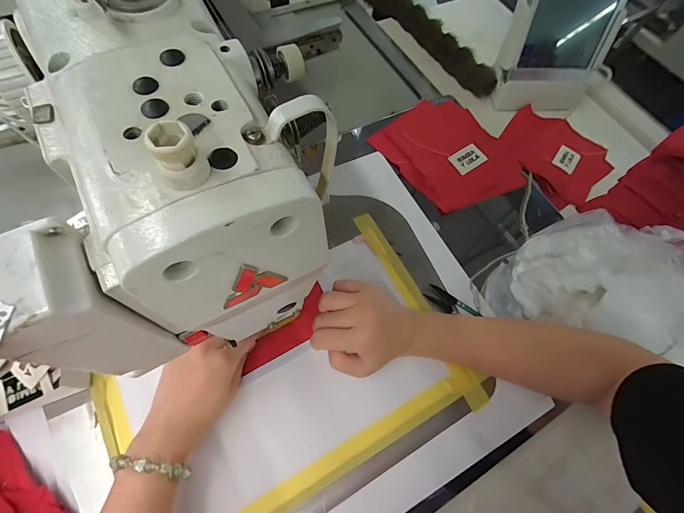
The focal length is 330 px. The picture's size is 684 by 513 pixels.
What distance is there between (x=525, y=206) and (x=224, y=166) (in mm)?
439

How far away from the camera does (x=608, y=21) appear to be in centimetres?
47.8

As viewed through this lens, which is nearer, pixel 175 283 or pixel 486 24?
pixel 175 283

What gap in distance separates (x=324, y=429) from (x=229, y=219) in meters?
0.28

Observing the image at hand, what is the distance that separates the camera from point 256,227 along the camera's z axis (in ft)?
0.49

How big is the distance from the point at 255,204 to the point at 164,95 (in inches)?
3.09

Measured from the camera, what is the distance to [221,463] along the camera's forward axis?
32.1cm

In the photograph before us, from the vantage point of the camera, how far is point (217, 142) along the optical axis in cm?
15.5

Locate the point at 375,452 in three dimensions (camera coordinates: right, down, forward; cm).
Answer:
(3.4, 20.1, 33.8)

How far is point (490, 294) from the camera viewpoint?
0.45 m

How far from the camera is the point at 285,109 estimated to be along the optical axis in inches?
6.37

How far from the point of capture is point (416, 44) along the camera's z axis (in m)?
0.63

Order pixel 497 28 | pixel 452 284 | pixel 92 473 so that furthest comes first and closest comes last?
pixel 497 28, pixel 452 284, pixel 92 473

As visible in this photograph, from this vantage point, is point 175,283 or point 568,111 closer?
point 175,283

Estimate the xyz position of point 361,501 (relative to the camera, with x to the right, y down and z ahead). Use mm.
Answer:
(19, 238, 318)

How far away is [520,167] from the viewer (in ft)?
1.65

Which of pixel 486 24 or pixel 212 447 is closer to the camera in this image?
pixel 212 447

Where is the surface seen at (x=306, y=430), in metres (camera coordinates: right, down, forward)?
(-0.036, 0.179, 0.338)

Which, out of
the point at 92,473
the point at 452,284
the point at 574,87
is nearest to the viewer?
the point at 92,473

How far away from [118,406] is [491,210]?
50.8cm

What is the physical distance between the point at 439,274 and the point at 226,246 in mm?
320

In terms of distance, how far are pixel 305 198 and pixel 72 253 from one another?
0.11 meters

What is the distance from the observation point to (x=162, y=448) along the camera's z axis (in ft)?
0.90
